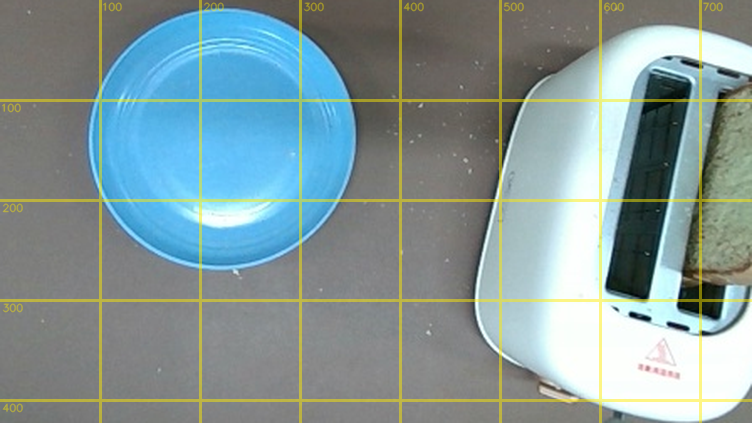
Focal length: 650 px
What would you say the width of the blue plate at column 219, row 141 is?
19.7 centimeters
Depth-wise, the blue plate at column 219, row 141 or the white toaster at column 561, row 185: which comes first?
the white toaster
